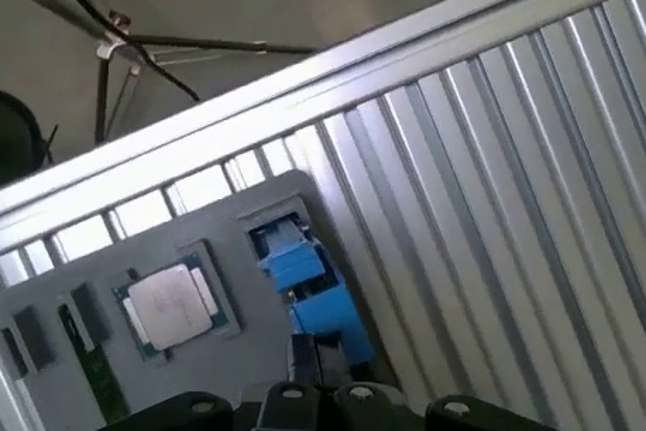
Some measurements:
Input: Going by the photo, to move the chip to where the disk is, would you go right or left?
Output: right
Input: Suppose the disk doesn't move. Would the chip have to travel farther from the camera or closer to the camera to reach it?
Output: closer
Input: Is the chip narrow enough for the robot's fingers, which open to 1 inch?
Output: no
